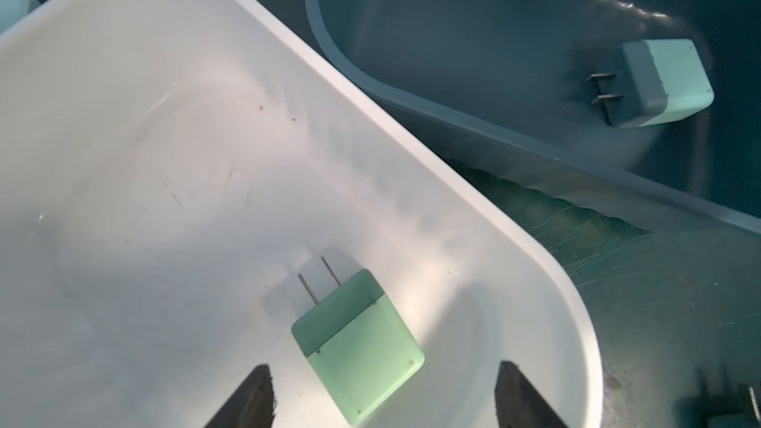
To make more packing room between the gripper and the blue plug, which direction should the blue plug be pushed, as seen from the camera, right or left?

right

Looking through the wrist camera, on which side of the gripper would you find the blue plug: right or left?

right

